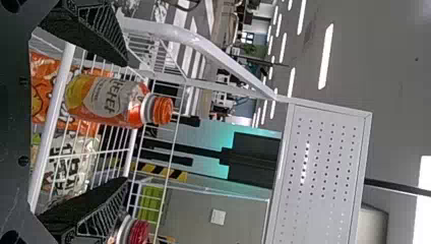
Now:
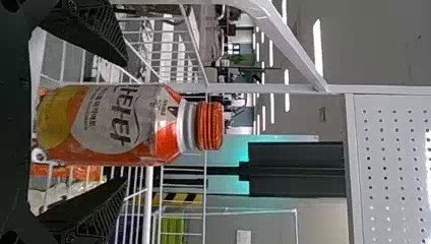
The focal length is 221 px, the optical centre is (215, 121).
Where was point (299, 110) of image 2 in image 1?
hidden
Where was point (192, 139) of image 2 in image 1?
[149, 117]
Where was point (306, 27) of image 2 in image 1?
[319, 29]
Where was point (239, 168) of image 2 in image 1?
[221, 153]
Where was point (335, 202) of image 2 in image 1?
hidden
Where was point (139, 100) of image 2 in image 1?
[122, 90]
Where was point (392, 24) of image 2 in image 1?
[397, 43]
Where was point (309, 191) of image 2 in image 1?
hidden
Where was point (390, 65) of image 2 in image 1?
[387, 82]
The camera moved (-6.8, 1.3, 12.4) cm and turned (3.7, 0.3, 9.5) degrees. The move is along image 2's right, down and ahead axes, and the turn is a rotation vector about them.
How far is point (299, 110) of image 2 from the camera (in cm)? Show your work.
Same point in image 1: hidden, so can't triangulate
Estimated depth ≈ 539.9 cm
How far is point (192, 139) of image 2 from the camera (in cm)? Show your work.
Same point in image 1: (149, 117)
Lens distortion: small
Corrected for the turn = (149, 117) rotated by (-3.7, -0.3, -9.5) degrees = (149, 142)
Disparity in x = 149 - 192 = -43 px
Pixels from centre = 149 - 215 = -66 px
Depth = (focal length × move right - pixels from centre × move ahead) / disparity = (221 × (-6.8) - (-66) × 12.4) / (-43) = (-1502.8 - (-818.4)) / (-43) = -684.4 / (-43) = 15.9 cm
